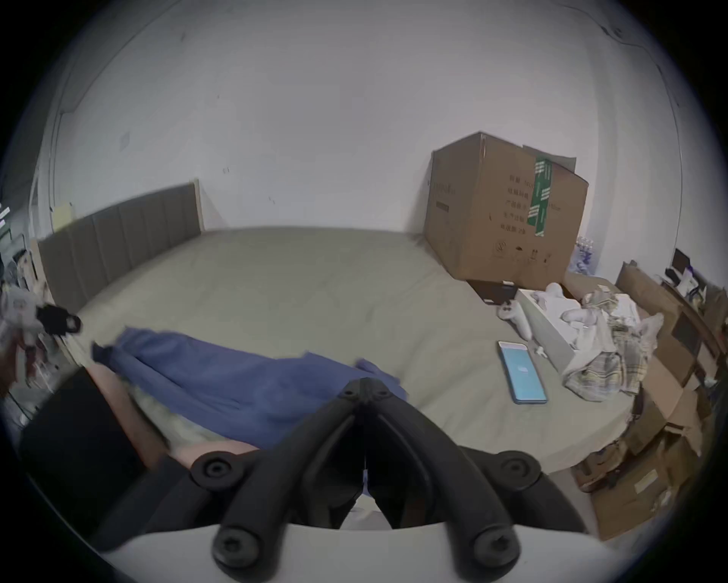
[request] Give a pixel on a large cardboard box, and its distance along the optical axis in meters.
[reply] [501, 212], 0.591 metres
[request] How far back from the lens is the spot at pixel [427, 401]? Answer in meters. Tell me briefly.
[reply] Relative to the camera, the spot at pixel [427, 401] sits at a depth of 0.310 metres.
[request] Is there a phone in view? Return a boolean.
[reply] true
